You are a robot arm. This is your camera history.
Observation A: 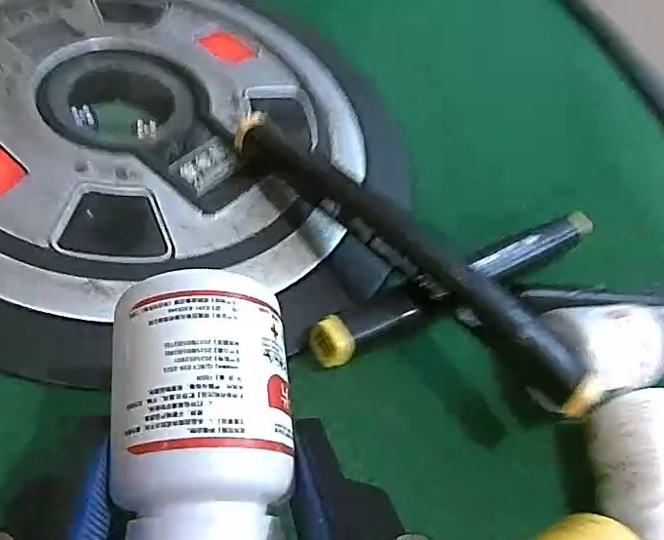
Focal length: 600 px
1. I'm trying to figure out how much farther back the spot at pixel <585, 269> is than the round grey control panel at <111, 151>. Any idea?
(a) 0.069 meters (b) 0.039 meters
a
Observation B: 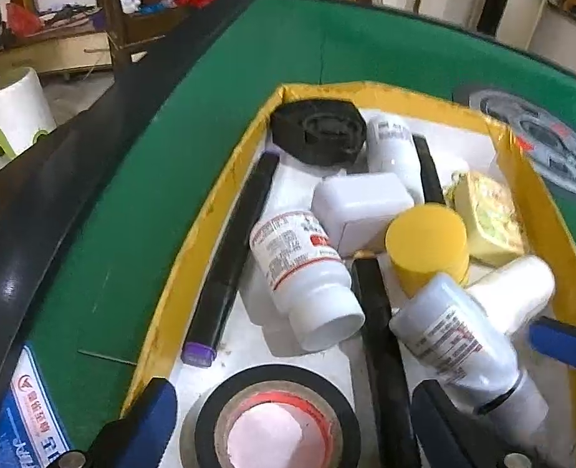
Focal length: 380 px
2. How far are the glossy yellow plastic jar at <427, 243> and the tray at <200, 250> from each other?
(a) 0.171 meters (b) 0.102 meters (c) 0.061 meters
b
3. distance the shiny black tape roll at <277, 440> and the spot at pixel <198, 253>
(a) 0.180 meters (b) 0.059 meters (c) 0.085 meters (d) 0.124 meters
c
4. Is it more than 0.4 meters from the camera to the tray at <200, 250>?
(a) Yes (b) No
b
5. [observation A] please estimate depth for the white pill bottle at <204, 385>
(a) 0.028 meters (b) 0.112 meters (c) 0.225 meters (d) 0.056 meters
b
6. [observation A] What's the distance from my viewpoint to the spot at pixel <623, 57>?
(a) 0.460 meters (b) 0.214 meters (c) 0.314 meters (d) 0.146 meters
a
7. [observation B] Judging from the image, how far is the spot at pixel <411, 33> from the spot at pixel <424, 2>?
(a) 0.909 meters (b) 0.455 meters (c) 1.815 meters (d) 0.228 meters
c
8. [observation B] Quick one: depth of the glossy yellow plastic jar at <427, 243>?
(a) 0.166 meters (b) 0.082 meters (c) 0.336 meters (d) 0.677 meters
a
